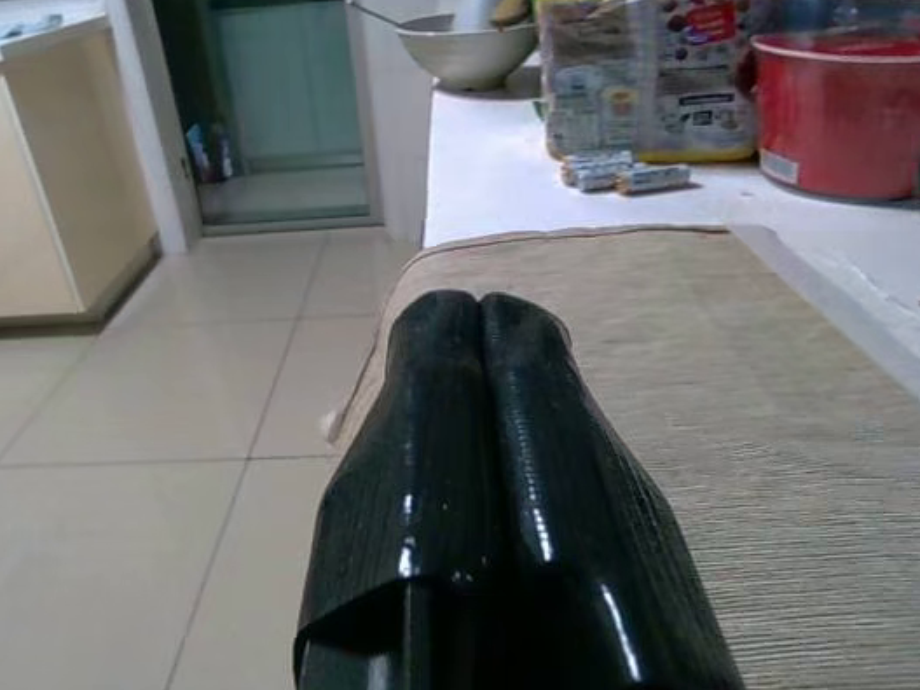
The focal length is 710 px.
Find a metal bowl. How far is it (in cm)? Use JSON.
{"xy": [465, 60], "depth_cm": 70.5}
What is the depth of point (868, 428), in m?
0.24
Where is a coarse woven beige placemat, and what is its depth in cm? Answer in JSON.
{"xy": [814, 484], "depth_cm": 21.6}
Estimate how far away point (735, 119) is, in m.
0.47
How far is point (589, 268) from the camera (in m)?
0.36
